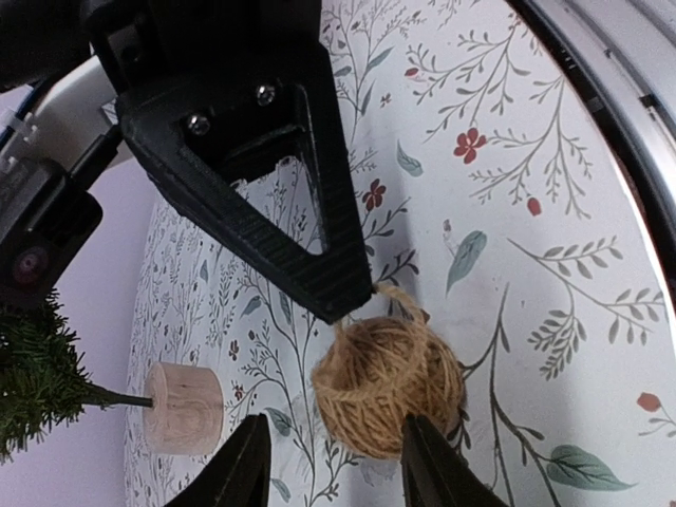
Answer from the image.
The gripper's remaining advance to be level with the pale wooden round is 3.8 inches.
Only counting the approach direction, the brown twine ball is forward of the fingertip plane by 1.0 inches.
The side offset from the fingertips to the pale wooden round works out to 4.6 inches left.
